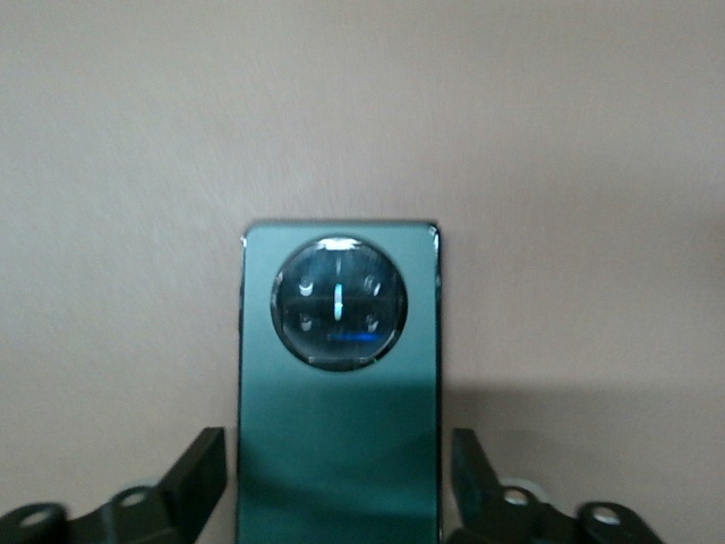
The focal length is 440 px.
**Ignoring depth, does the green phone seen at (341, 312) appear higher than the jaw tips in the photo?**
yes

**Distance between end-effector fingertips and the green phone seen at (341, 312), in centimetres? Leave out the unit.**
5.2

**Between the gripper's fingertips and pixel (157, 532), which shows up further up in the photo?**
the gripper's fingertips

